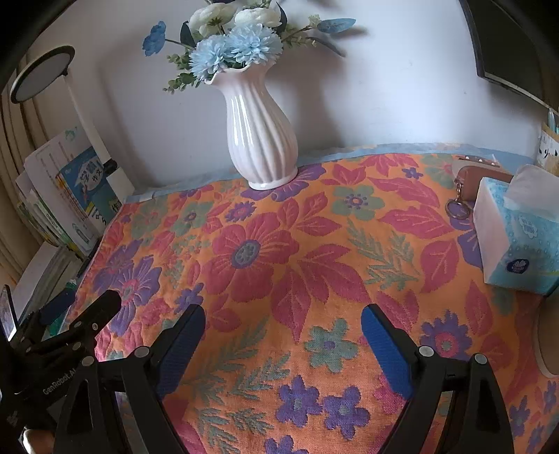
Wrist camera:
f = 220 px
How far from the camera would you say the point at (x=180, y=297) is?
Depth: 19.3 centimeters.
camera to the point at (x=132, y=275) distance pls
It's about 23.9 centimeters away.
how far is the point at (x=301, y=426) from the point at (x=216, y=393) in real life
6.3 centimeters
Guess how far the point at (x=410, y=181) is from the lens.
I'd say 22.5 centimeters.
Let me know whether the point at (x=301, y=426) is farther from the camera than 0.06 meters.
Yes
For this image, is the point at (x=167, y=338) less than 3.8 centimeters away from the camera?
No
